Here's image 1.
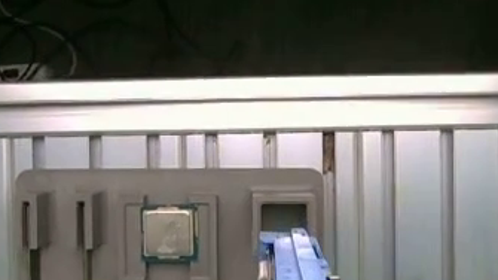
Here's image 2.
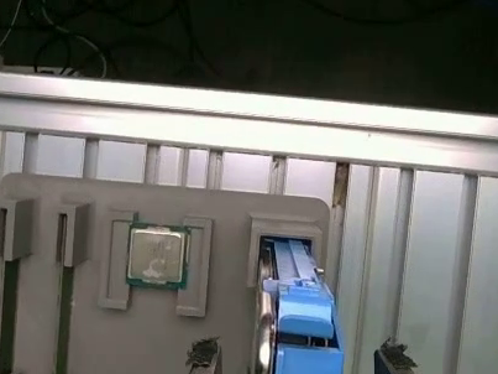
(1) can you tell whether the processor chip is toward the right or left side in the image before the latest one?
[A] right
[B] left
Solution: [B] left
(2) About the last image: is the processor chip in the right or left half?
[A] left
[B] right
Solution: [A] left
